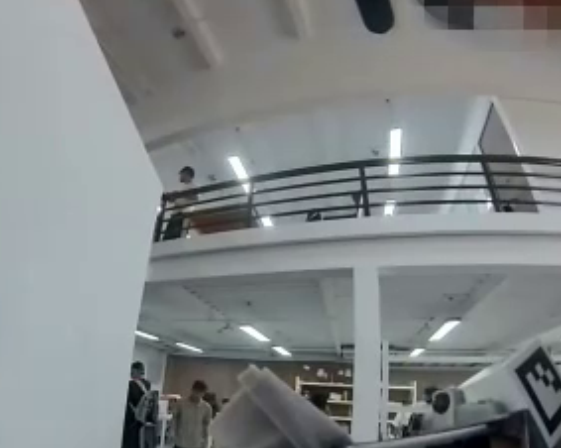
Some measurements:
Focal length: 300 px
(1) What's the range from the camera to the surface at (26, 207)?
Solution: Around 0.58 m
(2) Do you see a dark balcony railing anywhere?
Solution: Yes
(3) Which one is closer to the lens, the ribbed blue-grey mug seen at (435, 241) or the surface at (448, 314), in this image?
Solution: Ribbed blue-grey mug not found
